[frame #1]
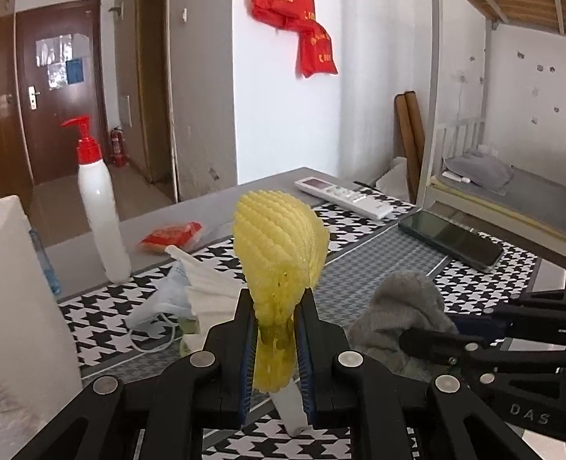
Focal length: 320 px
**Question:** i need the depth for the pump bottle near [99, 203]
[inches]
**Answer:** 11.9

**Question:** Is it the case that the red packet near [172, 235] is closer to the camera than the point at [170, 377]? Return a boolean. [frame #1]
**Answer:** false

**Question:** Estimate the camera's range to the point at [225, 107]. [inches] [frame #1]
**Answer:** 55.3

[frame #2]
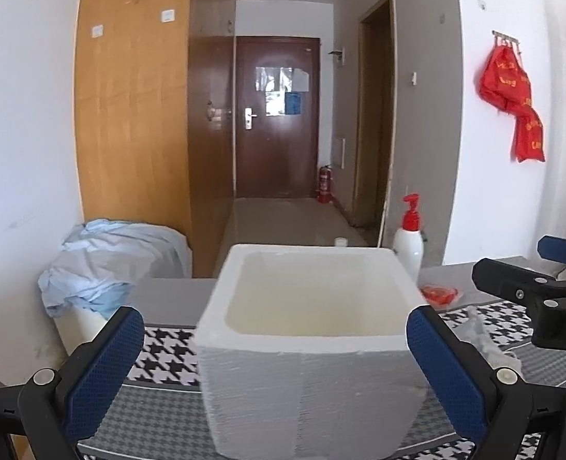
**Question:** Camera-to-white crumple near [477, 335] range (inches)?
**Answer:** 12.5

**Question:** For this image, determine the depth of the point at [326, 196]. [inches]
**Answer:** 151.4

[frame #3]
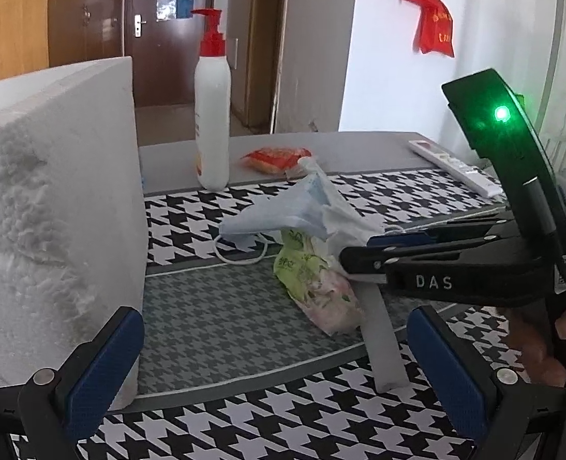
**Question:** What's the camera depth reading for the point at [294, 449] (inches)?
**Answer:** 5.6

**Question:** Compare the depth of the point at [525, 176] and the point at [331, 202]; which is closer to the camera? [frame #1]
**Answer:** point at [331, 202]

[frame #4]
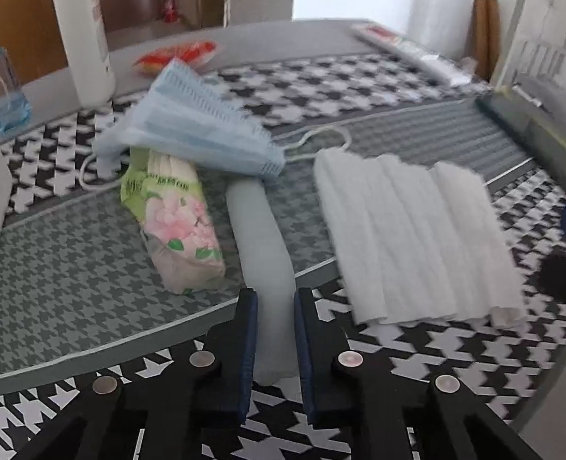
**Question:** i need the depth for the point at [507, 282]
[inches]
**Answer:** 6.1

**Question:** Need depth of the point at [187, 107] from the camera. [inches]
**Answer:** 5.7

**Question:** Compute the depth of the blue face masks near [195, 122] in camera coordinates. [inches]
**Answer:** 5.7

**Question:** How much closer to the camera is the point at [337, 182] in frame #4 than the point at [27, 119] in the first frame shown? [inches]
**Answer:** 90.6

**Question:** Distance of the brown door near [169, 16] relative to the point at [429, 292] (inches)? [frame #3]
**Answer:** 150.9

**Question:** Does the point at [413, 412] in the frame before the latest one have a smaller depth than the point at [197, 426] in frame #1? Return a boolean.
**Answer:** false

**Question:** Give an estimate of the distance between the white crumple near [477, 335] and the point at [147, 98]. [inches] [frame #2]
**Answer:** 56.5

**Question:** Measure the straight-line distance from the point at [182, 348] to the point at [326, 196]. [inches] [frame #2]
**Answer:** 139.6

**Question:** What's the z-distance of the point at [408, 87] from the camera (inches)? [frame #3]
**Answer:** 55.1

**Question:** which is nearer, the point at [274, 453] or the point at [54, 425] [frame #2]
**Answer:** point at [54, 425]

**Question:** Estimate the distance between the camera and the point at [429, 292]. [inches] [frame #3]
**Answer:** 5.2

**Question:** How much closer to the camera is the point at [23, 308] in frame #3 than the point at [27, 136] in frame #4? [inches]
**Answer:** 5.3

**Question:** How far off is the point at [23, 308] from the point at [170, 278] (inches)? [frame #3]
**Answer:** 6.1

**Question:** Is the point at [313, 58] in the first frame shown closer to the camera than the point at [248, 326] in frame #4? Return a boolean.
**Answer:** false

